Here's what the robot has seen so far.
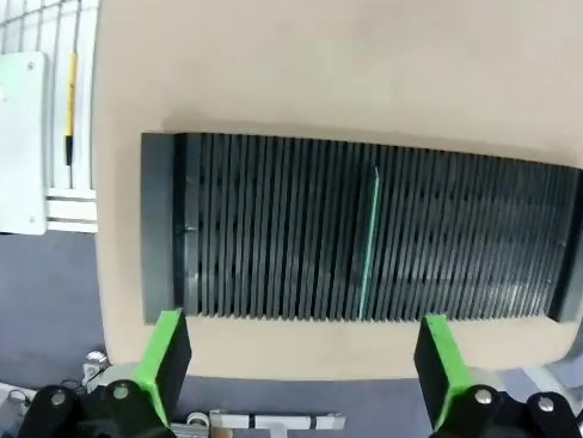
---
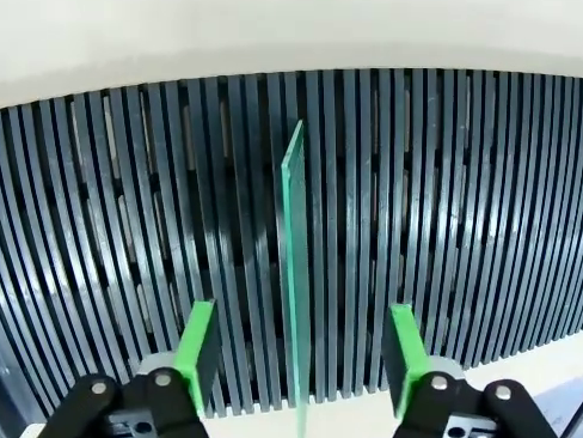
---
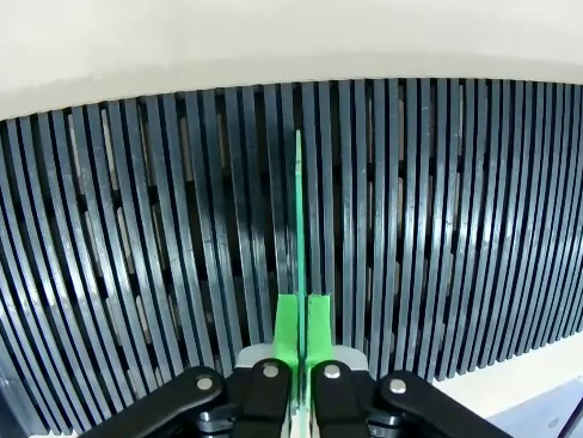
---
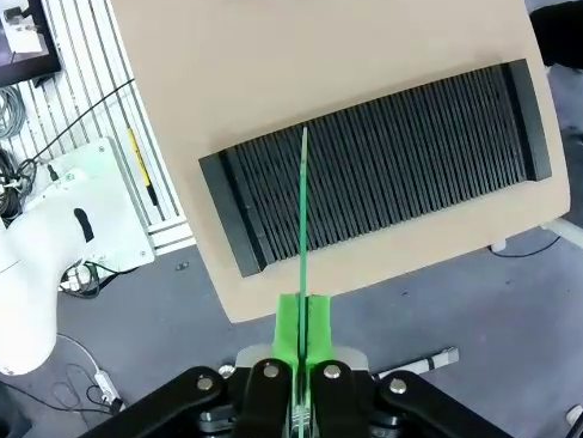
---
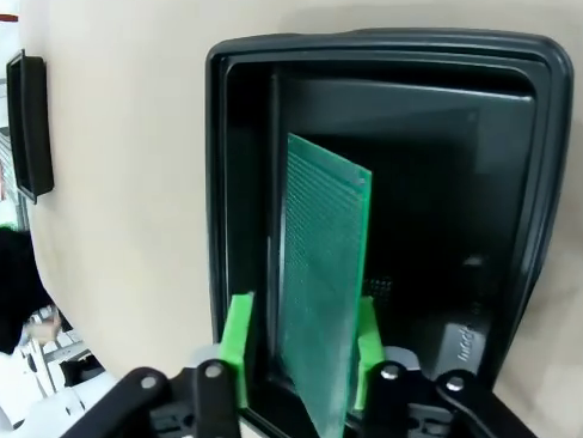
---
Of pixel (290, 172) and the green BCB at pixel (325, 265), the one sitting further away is pixel (290, 172).
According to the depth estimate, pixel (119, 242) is 36 cm from the camera.
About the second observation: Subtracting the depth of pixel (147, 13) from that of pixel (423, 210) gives 3 cm.
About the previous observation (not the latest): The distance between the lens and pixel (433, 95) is 55 cm.
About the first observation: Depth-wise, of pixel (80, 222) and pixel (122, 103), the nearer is pixel (122, 103).
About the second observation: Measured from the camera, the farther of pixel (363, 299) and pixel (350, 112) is pixel (363, 299).
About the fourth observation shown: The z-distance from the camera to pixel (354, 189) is 59 cm.
